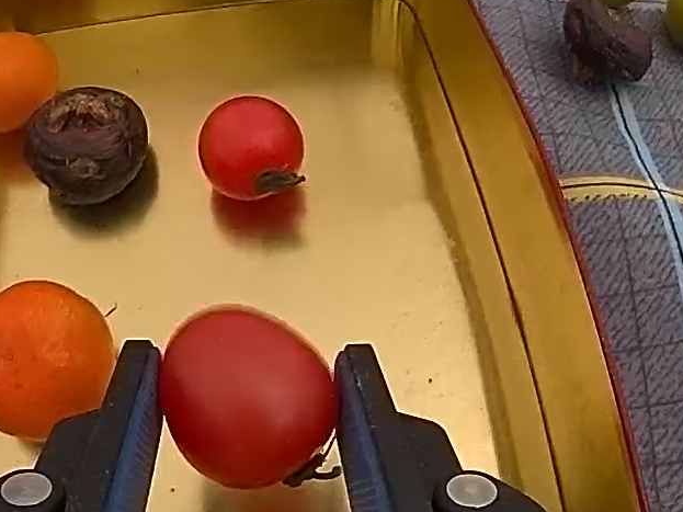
[request] If the red tomato at pixel <247, 400> is the reference, is the dark brown fruit at pixel <605, 38> farther from the camera or closer?
[reply] farther
[request] In the wrist camera image, does the red tomato at pixel <247, 400> need to be moved right or left to be at the dark brown fruit at pixel <605, 38>?
[reply] right
[request] Centring the gold tin at pixel <504, 146> horizontally in the frame: does it need to travel right or left?
[reply] left
[request] Is the red tomato at pixel <247, 400> too wide to fit in a gripper that opens to 8 cm?
[reply] no
[request] Which way does the red tomato at pixel <247, 400> have to go in the picture to reach the gold tin at pixel <504, 146>? Up or down?
[reply] up
